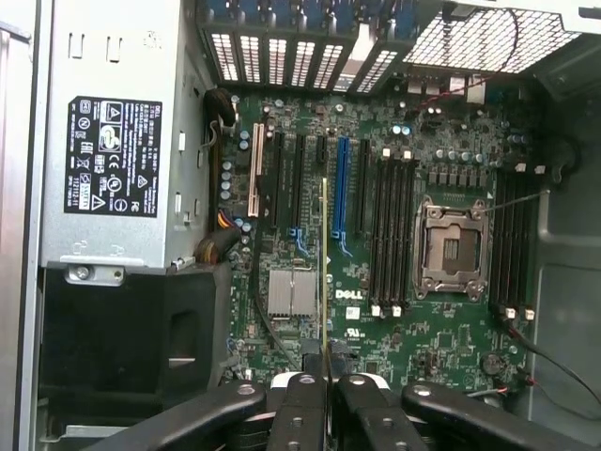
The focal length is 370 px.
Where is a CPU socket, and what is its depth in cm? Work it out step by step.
Pixel: (452, 235)
Endpoints: (449, 291), (452, 207)
Size in the image = √((452 - 449)² + (291 - 207)²) = 84 px
Actual size ≈ 8.4 cm
Depth = focal length × actual size / size in the image = 370 × 8.4 / 84 = 37.0 cm
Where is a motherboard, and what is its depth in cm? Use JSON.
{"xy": [424, 256], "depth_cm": 36.3}
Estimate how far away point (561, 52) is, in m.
0.290
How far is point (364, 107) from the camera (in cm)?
36.1
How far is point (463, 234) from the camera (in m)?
0.367
